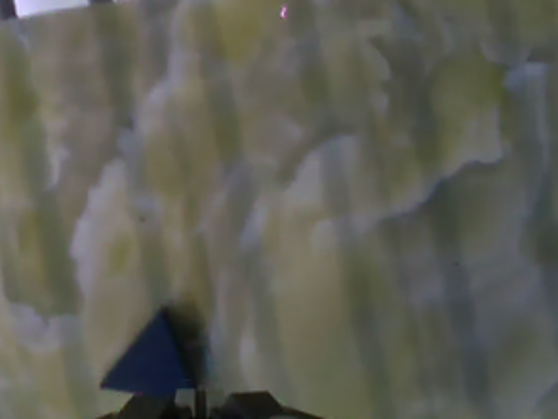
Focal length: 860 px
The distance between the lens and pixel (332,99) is 35.5 centimeters.
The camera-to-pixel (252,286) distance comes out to 35.6 centimeters.
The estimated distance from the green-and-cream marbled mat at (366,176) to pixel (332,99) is 3.4 centimeters.
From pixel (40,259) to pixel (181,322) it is 6.4 centimeters.
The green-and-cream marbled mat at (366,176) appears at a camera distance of 35.8 centimeters.
